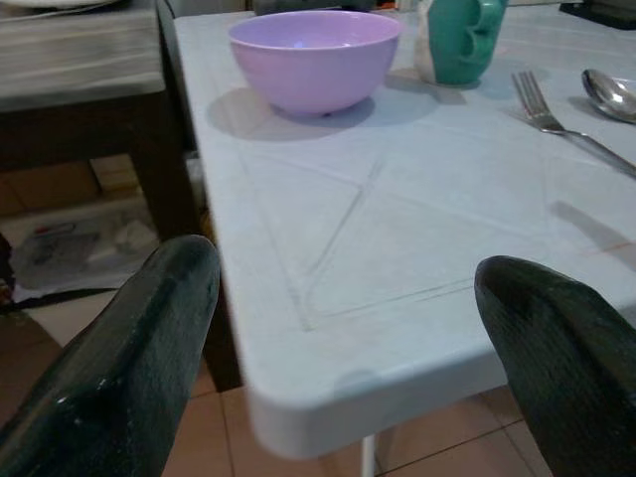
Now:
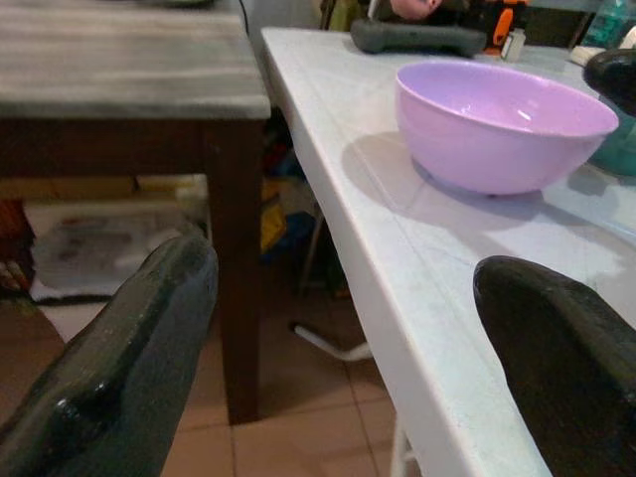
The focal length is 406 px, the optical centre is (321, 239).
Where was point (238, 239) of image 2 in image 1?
[170, 207]
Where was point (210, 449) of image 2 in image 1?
[200, 414]
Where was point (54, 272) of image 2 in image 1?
[31, 276]
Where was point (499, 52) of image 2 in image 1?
[393, 4]
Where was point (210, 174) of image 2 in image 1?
[131, 153]
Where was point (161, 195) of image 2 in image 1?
[123, 194]
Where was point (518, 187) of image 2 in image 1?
[330, 100]
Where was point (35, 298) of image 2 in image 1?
[17, 301]
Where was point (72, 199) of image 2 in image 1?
[40, 209]
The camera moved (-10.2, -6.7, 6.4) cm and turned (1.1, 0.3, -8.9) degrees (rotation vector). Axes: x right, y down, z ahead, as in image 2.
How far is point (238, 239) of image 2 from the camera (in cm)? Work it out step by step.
In image 1: (170, 207)
Lens distortion: small
Corrected for the turn = (170, 207) rotated by (-1.1, -0.3, 8.9) degrees = (174, 192)
Parallax in x = 174 - 238 = -64 px
Pixels from centre = 174 - 321 = -147 px
Depth = (focal length * move right - pixels from centre * move ahead) / parallax = (406 * (-10.2) - (-147) * 6.4) / (-64) = (-4141.2 - (-940.8)) / (-64) = -3200.4 / (-64) = 50.0 cm
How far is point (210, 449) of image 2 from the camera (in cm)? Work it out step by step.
In image 1: (200, 414)
Lens distortion: small
Corrected for the turn = (200, 414) rotated by (-1.1, -0.3, 8.9) degrees = (170, 402)
Parallax in y = 402 - 449 = -47 px
Pixels from centre = 402 - 239 = 163 px
Depth = (focal length * move down - pixels from centre * move ahead) / parallax = (406 * (-6.7) - 163 * 6.4) / (-47) = (-2720.2 - 1043.2) / (-47) = -3763.4 / (-47) = 80.1 cm
